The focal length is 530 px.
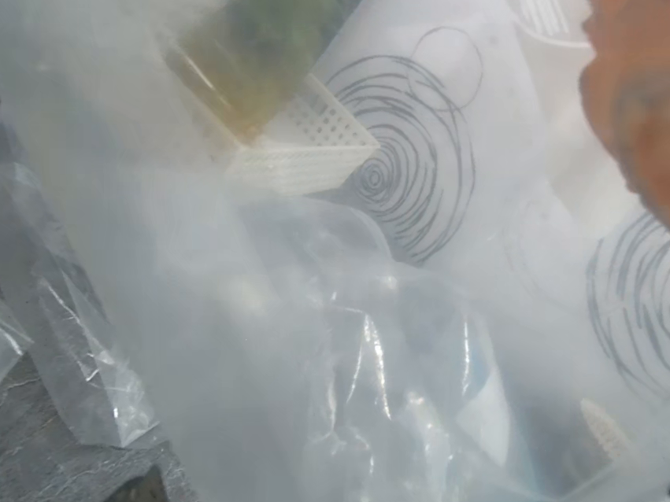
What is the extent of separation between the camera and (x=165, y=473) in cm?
29.9

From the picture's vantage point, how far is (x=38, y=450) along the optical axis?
0.270 meters

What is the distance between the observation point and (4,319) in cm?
18.9

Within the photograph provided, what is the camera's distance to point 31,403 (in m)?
0.282

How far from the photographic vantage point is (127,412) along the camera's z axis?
266 mm

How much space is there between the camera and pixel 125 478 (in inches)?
11.22

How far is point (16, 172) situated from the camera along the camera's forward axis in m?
0.283
